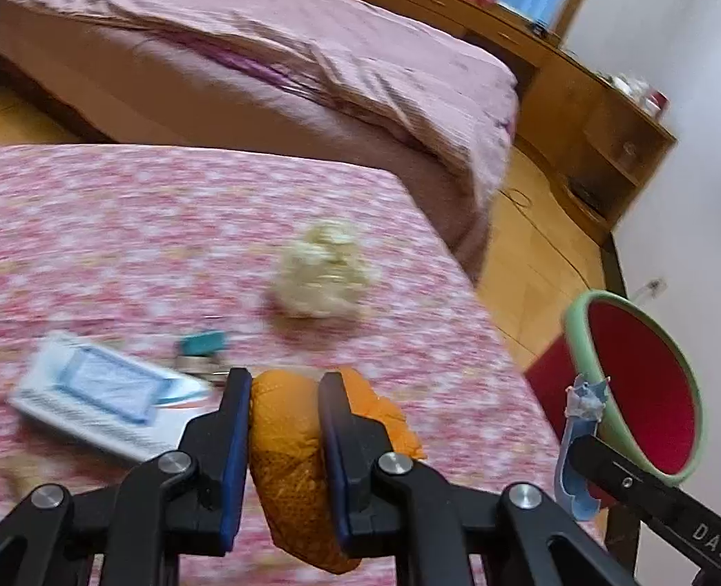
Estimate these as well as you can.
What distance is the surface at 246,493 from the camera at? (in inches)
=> Depth: 7.1 inches.
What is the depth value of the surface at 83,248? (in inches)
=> The depth is 9.2 inches.
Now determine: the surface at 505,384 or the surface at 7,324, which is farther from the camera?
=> the surface at 505,384
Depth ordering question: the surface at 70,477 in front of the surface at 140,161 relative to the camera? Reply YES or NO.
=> YES.
